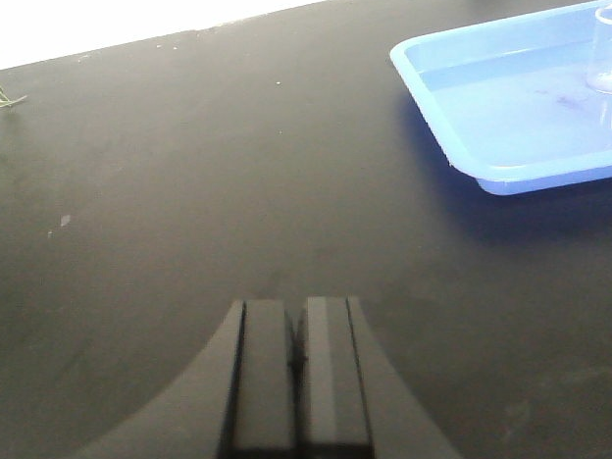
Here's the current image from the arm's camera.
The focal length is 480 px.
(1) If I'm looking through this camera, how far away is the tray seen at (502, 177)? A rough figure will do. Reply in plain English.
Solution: Approximately 29 centimeters.
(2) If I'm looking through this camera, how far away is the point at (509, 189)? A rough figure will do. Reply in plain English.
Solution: Approximately 31 centimeters.
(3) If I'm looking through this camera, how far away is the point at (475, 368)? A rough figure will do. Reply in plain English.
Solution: Approximately 24 centimeters.
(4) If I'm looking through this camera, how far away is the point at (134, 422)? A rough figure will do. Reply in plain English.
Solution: Approximately 7 centimeters.
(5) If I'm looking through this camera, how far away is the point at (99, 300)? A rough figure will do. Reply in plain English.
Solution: Approximately 32 centimeters.
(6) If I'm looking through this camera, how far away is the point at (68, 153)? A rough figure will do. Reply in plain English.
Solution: Approximately 50 centimeters.
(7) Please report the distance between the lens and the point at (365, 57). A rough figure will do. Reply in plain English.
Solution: It's 55 centimeters away.
